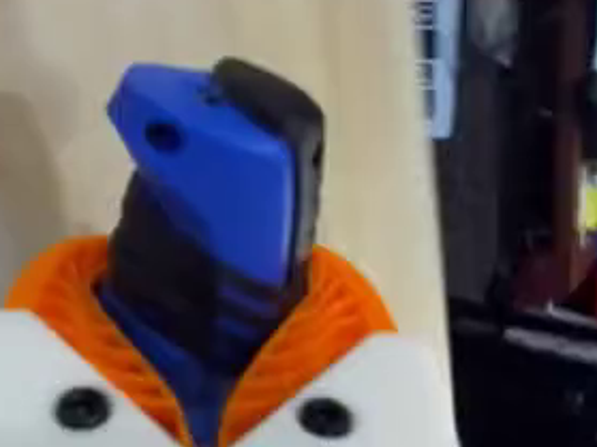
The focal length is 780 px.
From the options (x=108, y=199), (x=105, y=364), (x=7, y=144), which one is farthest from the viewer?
(x=108, y=199)

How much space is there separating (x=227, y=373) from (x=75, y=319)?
3.4 centimetres

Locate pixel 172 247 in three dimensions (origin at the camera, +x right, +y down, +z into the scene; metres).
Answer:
(-0.026, 0.005, 0.161)

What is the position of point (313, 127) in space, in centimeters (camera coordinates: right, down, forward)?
(0.3, -1.9, 15.6)

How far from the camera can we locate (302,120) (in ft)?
0.51

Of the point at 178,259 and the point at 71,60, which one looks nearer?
the point at 178,259

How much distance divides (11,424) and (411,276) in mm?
410

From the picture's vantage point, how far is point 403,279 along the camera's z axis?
50.7 centimetres

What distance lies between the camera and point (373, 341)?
0.16 m

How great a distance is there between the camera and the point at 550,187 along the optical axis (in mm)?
1303

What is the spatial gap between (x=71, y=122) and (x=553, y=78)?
1.12 m

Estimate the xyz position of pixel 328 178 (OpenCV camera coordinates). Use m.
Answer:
(0.014, -0.023, 0.401)

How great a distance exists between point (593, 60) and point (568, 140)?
12.1cm

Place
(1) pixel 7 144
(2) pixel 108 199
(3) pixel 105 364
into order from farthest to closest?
1. (2) pixel 108 199
2. (1) pixel 7 144
3. (3) pixel 105 364

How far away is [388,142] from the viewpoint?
18.15 inches

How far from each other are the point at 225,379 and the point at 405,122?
1.099 ft

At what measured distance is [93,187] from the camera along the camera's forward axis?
25.8 centimetres

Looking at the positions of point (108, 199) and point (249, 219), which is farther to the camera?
point (108, 199)

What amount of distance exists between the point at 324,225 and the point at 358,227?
42 mm

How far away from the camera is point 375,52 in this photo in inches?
16.96

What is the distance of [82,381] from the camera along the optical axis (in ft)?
0.44

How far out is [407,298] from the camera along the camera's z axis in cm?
51.5
